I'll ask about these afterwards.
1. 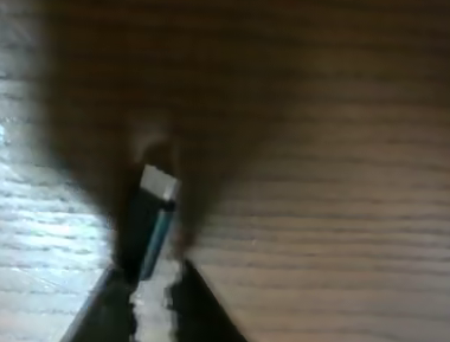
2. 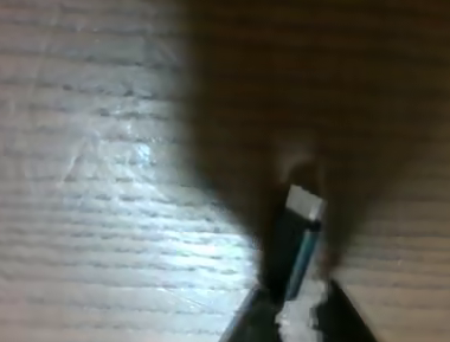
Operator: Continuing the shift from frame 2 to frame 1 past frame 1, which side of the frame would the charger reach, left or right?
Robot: left
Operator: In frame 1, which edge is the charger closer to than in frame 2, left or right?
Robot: left
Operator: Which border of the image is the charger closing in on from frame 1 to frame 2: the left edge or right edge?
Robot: right edge
